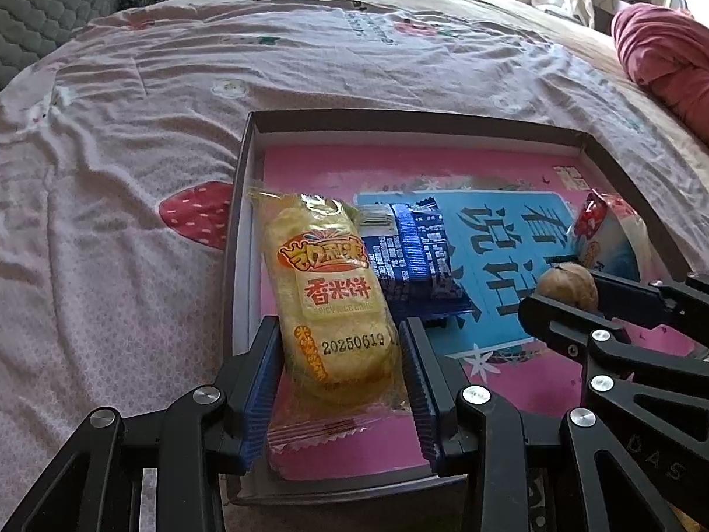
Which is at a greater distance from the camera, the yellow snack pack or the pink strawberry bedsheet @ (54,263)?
Looks like the pink strawberry bedsheet.
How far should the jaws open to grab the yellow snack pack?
Around 3.6 cm, I'd say.
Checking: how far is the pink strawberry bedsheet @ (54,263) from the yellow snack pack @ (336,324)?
Approximately 18.5 cm.
